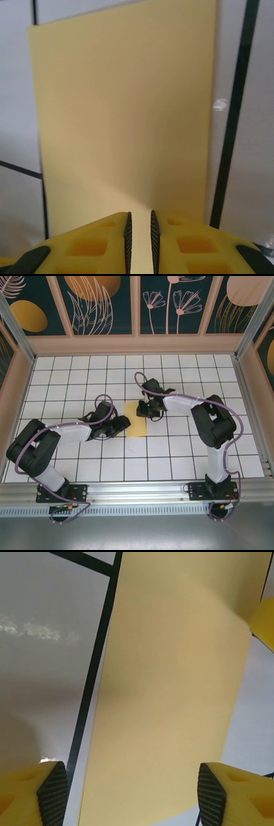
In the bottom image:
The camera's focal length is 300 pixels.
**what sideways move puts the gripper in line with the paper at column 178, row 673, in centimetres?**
2.1 cm right

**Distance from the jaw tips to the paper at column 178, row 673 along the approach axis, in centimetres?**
About 5.0 cm

